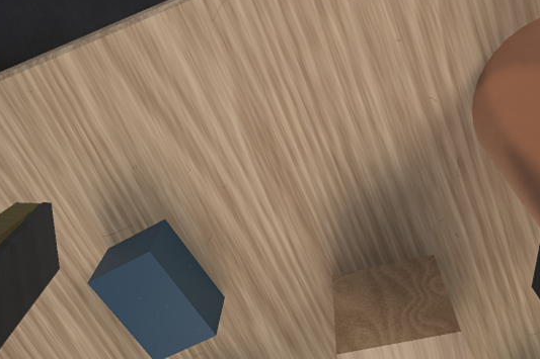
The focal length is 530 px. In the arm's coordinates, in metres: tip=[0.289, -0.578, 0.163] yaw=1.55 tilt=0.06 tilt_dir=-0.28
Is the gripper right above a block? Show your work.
Block: pixel (395, 312)
Where the gripper would land: (301, 102)
Error right in the image: about 0.040 m
Error up in the image: about -0.074 m
Image right, in the arm's axes = (cos(yaw), sin(yaw)) = (cos(1.55), sin(1.55)) = (0.021, 1.000)
Image up, in the arm's axes = (-sin(yaw), cos(yaw)) = (-1.000, 0.021)
Move = error right * image right + error up * image up = 0.040 * (0.021, 1.000) + (-0.074) * (-1.000, 0.021) = (0.075, 0.038) m
New position = tip + move = (0.289, -0.578) + (0.075, 0.038) = (0.364, -0.540) m
Distance to move = sqrt(0.075^2 + 0.038^2) = 0.084 m
Lined up (within 0.02 m)? 0.084 >= 0.02, so no
